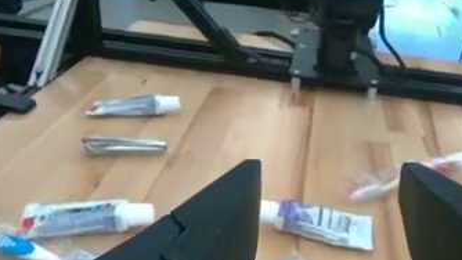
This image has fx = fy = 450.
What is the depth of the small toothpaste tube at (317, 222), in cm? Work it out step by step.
Real size ≈ 2.8 cm
Opposite edges: (314, 240), (321, 206)
Size in pixels = √((321 − 314)² + (240 − 206)²) = 35 px
Distance from the camera = focal length × real size / size in pixels = 450 × 2.8 / 35 = 36.0 cm
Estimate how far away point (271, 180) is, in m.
0.44
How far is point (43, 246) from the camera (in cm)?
33.1
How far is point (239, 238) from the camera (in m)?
0.08
